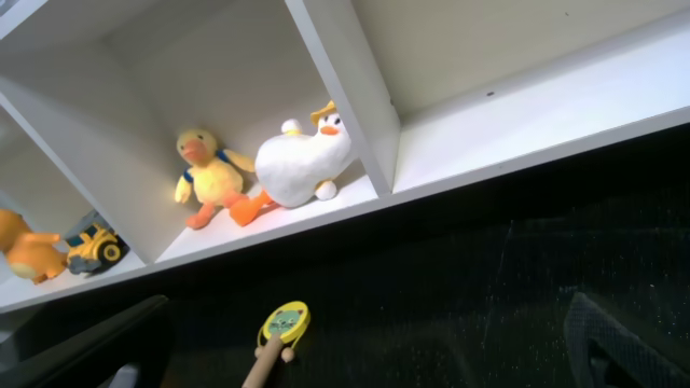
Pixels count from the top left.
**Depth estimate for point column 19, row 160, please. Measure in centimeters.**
63.6

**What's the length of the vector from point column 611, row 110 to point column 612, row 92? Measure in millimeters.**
34

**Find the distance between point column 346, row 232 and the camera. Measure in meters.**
0.465

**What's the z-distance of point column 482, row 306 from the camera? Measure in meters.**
0.281

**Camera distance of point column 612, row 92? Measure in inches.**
11.6

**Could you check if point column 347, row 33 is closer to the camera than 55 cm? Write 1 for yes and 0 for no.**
1

